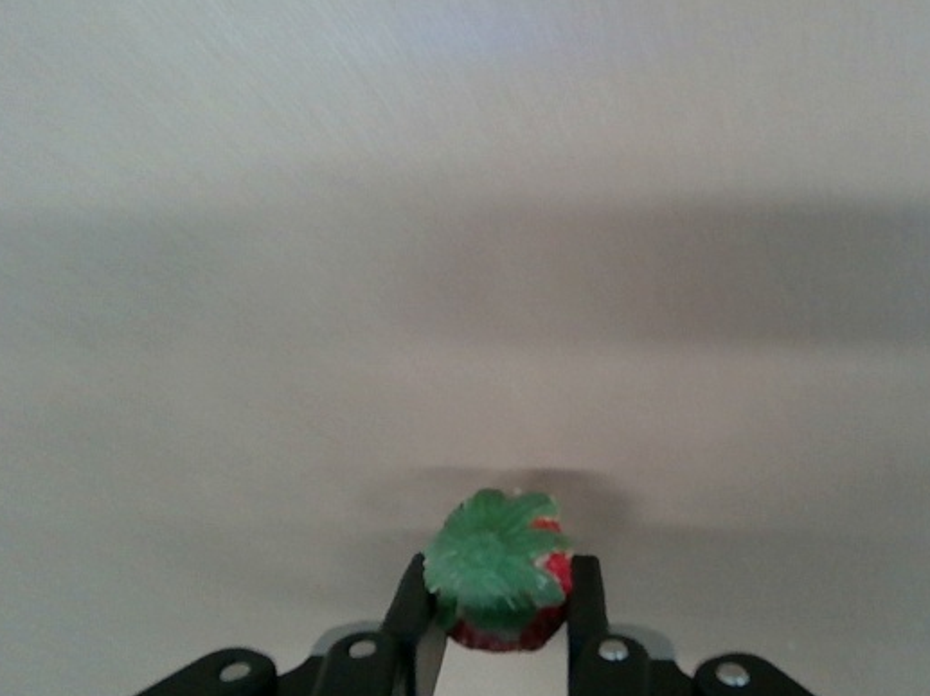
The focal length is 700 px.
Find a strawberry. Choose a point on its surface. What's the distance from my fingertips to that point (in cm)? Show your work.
Where the fingertips would meet: pixel (509, 597), depth ≈ 16.4 cm
Strawberry: pixel (500, 580), depth ≈ 13.3 cm
Ahead = object depth - fingertip depth = 13.3 - 16.4 = -3.1 cm
Right of the fingertips ≈ 0.0 cm
Down from the fingertips ≈ -1.5 cm
Total distance = sqrt(ahead^2 + right^2 + down^2) = sqrt((-3.1)^2 + 0.0^2 + (-1.5)^2) = 3.4 cm
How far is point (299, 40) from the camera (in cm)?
13.8
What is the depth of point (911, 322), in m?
0.15
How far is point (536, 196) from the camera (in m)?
0.14
